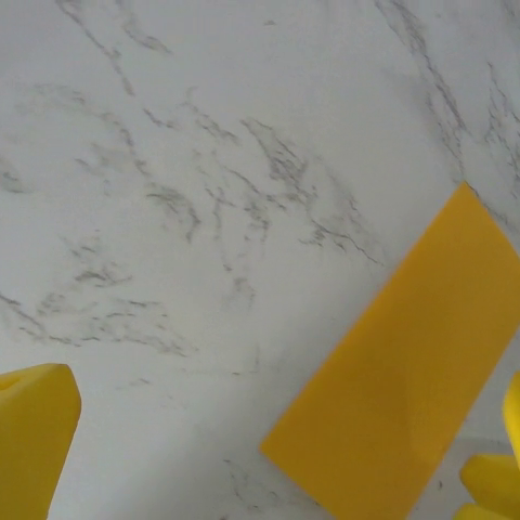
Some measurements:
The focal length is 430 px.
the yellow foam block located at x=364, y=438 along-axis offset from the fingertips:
0.079 m.
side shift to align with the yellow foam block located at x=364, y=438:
0.038 m right.
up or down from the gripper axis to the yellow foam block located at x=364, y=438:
Down.
